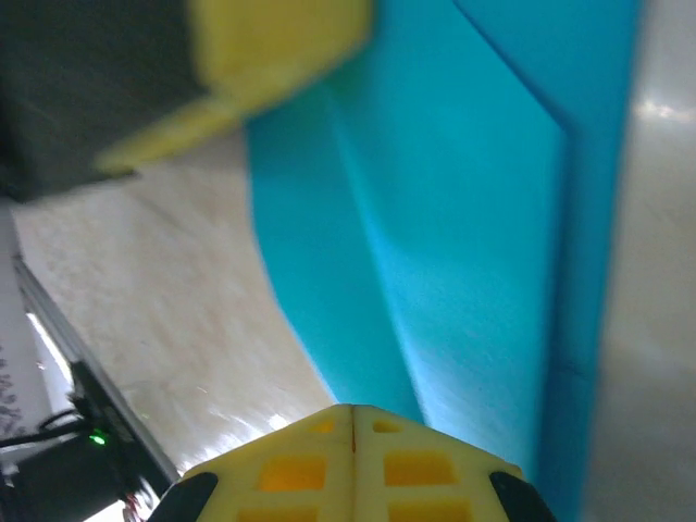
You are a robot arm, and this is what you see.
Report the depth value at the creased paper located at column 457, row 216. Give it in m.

around 0.087 metres

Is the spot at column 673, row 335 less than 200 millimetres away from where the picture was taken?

yes

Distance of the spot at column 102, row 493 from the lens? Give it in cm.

around 30.4 centimetres

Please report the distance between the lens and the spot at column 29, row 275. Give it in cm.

around 45.9 centimetres

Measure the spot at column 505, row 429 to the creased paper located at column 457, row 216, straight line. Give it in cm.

around 4.7 centimetres

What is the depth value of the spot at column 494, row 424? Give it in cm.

around 9.3 centimetres

